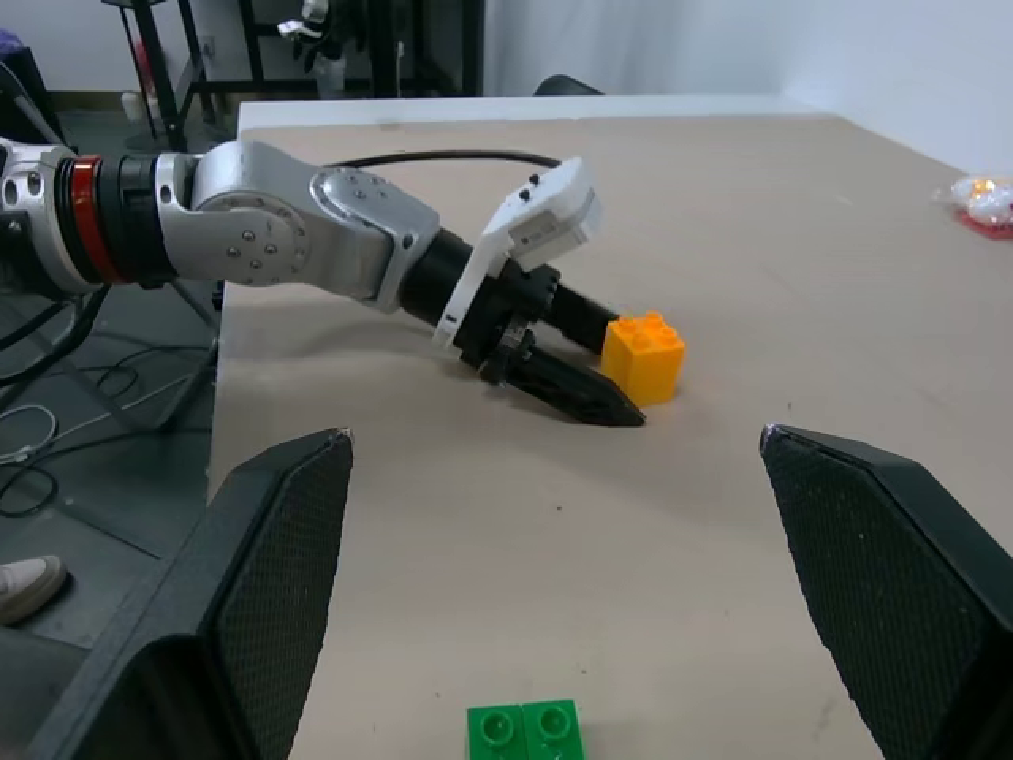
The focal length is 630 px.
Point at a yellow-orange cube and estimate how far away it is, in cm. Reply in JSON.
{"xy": [643, 355], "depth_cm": 31.8}
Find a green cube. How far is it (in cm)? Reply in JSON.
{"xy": [532, 732], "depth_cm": 17.3}
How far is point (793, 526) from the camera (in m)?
0.093
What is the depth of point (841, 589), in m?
0.081
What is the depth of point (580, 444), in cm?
30.4
